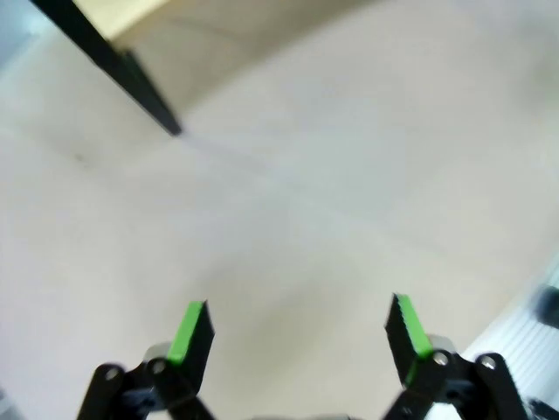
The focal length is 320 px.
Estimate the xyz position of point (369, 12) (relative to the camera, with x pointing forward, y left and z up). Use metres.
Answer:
(0.276, -0.093, 0.212)

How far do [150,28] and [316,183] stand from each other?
0.230 metres

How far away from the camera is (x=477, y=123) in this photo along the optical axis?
0.287 meters

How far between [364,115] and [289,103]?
71mm

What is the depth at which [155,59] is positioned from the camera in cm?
26.4

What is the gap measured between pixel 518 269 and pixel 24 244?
1.834ft

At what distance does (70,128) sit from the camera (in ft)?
0.847

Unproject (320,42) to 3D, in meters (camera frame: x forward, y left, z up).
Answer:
(0.274, -0.039, 0.167)

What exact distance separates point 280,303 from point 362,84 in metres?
0.218

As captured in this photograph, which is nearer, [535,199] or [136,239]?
[136,239]

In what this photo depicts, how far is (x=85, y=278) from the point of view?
26.3 cm

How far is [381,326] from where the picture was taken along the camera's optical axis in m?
0.287

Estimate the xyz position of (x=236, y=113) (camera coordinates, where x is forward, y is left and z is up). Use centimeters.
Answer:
(27.1, 4.0, 9.1)

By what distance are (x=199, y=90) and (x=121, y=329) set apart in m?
0.238

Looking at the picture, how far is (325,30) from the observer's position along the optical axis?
274 millimetres

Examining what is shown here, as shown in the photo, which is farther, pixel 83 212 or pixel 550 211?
pixel 550 211

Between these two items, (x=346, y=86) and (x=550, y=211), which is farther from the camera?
(x=550, y=211)

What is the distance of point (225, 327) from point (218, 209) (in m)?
0.108

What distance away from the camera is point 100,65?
11.7cm

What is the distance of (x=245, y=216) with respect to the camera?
27.4 cm

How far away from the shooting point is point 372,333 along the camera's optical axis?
0.287 metres
